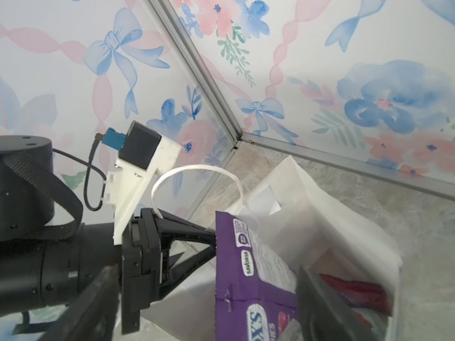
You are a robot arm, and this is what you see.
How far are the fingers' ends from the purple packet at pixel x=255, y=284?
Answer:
Around 13.5 centimetres, I'd say.
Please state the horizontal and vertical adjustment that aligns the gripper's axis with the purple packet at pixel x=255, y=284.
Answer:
It's 4.1 centimetres to the right and 10.6 centimetres down in the gripper's frame.
